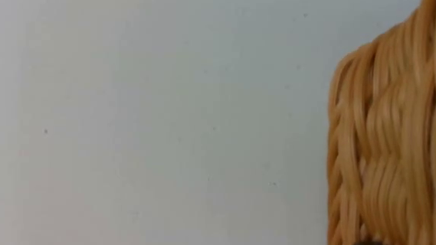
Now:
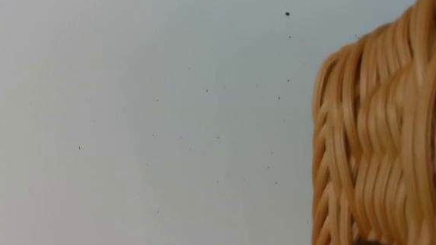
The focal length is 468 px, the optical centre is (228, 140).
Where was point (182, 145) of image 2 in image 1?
[172, 132]
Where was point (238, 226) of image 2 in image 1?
[230, 227]
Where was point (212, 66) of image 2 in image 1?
[210, 43]
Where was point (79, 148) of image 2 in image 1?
[49, 128]
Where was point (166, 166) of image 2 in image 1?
[152, 155]
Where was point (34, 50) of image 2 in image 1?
out of view
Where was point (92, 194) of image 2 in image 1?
[62, 183]
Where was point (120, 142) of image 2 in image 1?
[99, 123]
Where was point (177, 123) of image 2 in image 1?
[167, 106]
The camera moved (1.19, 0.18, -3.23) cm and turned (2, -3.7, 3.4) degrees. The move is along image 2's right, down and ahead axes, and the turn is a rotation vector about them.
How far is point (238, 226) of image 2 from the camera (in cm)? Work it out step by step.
In image 1: (230, 227)
Lens distortion: small
Corrected for the turn = (230, 227) rotated by (-2, 3.7, -3.4) degrees = (266, 243)
Shift in x = 266 − 238 = 28 px
Pixels from centre = 266 − 228 = 38 px
Depth = (focal length × move right − pixels from centre × move ahead) / shift = (468 × 1.19 − 38 × (-3.23)) / 28 = (556.92 − (-122.74)) / 28 = 679.66 / 28 = 24.3 cm
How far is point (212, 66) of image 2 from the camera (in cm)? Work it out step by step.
In image 1: (210, 43)
Lens distortion: small
Corrected for the turn = (210, 43) rotated by (-2, 3.7, -3.4) degrees = (235, 60)
Shift in x = 235 − 212 = 23 px
Pixels from centre = 235 − 228 = 7 px
Depth = (focal length × move right − pixels from centre × move ahead) / shift = (468 × 1.19 − 7 × (-3.23)) / 23 = (556.92 − (-22.61)) / 23 = 579.53 / 23 = 25.2 cm
